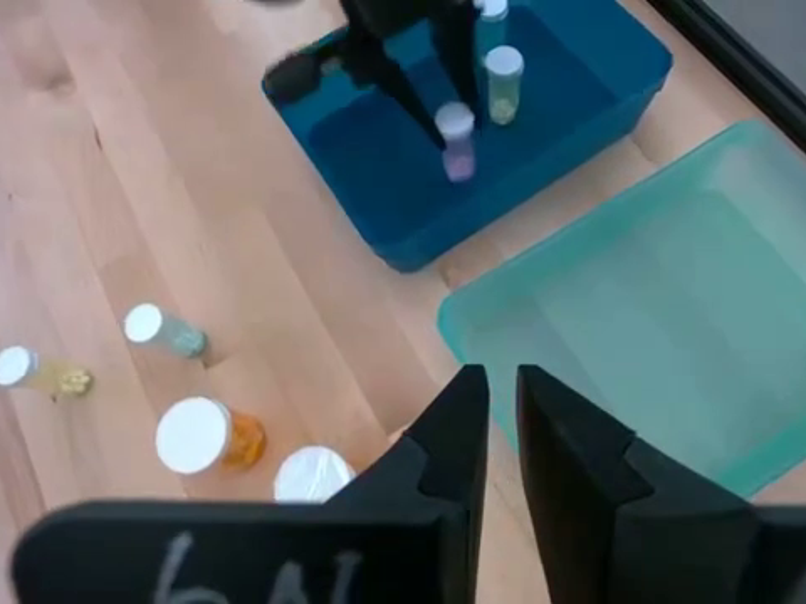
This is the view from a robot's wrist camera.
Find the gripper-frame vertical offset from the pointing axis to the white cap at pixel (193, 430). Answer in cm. Shift 13 centimetres down.
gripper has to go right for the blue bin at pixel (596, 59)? Yes.
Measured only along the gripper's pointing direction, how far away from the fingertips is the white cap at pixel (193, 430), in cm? Approximately 17 centimetres.
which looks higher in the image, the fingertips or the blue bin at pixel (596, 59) The blue bin at pixel (596, 59) is higher in the image.
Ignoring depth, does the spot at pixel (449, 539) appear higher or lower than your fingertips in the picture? In the picture, the spot at pixel (449, 539) appears lower than the fingertips.
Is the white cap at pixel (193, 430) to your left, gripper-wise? Yes.
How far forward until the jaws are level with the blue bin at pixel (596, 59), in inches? Looks like 16 inches.
